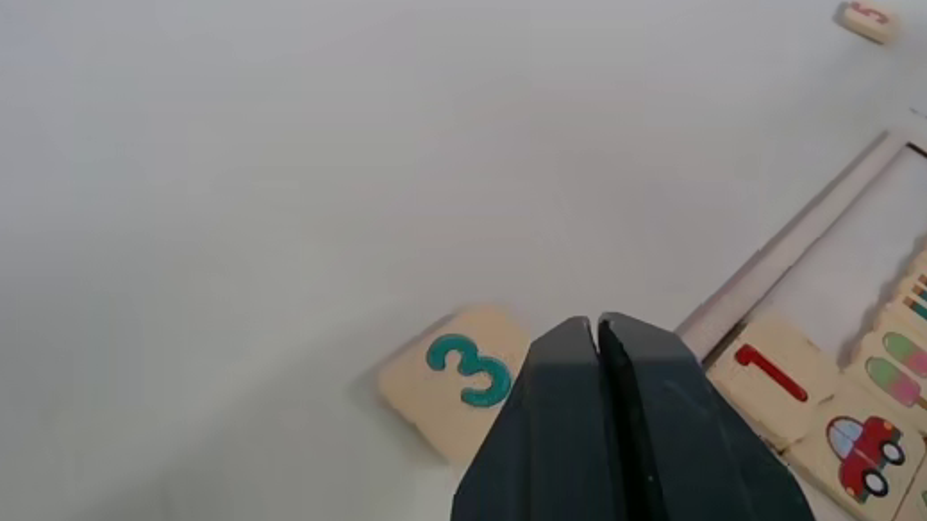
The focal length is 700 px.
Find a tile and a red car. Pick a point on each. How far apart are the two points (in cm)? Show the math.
Tile: at (449, 382), depth ≈ 15.9 cm
Red car: at (865, 445), depth ≈ 17.6 cm
Offset in the image plane ≈ 10.5 cm
Depth offset = 17.6 - 15.9 = 1.7 cm
Distance = √(offset in the image plane² + depth offset²) = √(10.5² + 1.7²) = 10.6 cm
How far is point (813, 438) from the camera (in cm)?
17.4
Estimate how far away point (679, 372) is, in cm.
7.8
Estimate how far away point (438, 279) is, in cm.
18.0
